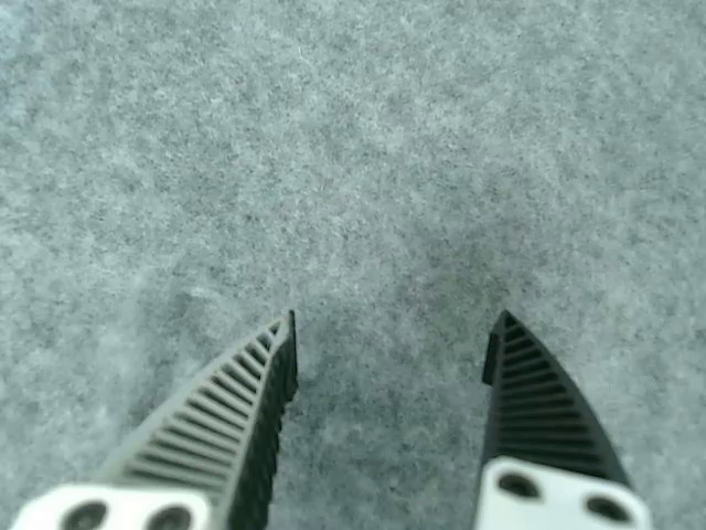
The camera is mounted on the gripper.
Query: Work out how far the point at (288, 467) is from the camera's viewpoint. Answer in cm. A rough figure will do. Reply in plain English.
Result: Roughly 13cm.
Query: Length of the straight line joining the point at (649, 459) and the point at (236, 210)? Answer in cm. A rough figure will do. Reply in plain English.
Result: The distance is about 14cm.
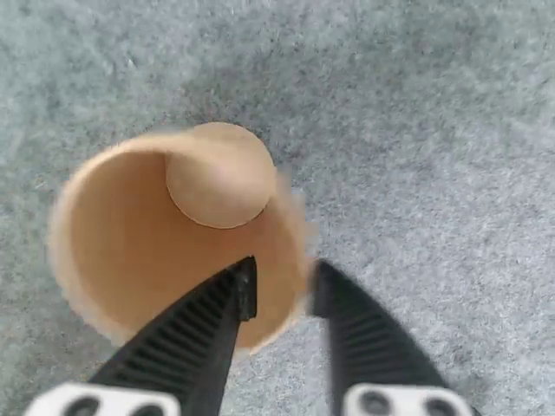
Query: Work out how far the point at (259, 214) is from the camera's viewpoint. Answer in cm. A rough figure will do. Reply in plain English.
Result: Roughly 20cm.
Query: Length of the straight line joining the point at (352, 320) and the point at (540, 332)? Answer in cm. A rough figure will do. Reply in plain English.
Result: The distance is about 22cm.
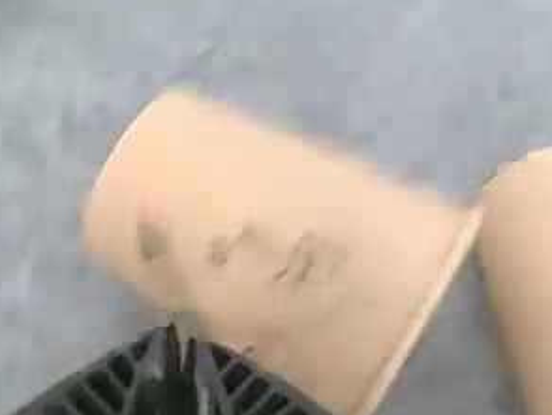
Query: Work out how far the point at (320, 102) is from the camera's viewpoint. Answer in cm. A rough figure will do. Reply in plain English.
Result: Roughly 30cm.
Query: Length of the straight line joining the point at (335, 34) and the point at (320, 102)? Answer in cm. A rough figure will do. Reply in plain English.
Result: The distance is about 3cm.
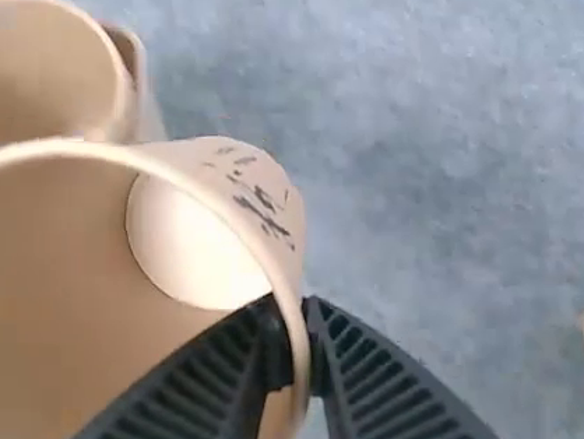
Query: Work out how far the point at (546, 375) is from the camera's viewpoint. Answer in cm. A rough figure will do. Reply in plain English.
Result: Roughly 35cm.
Query: Length of the straight line joining the point at (567, 206) and the point at (345, 249)? Answer in cm. A rough figure will do. Reply in plain English.
Result: The distance is about 14cm.
